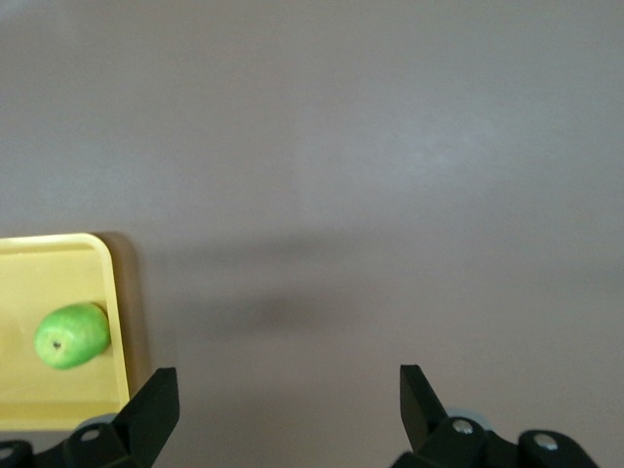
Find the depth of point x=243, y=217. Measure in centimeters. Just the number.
47.1
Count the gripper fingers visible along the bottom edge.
There are two gripper fingers visible.
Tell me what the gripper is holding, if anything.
The gripper isn't holding anything.
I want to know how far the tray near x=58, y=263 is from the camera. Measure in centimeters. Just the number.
50.3
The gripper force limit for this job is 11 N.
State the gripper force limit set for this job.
The gripper force limit is 11 N.
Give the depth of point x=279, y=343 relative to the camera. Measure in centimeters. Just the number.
48.4
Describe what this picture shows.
A round green fruit sits in a yellow tray on the left of a plain grey surface, with two black gripper fingers at the bottom of the view.
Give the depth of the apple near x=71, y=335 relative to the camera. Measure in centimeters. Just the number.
44.1
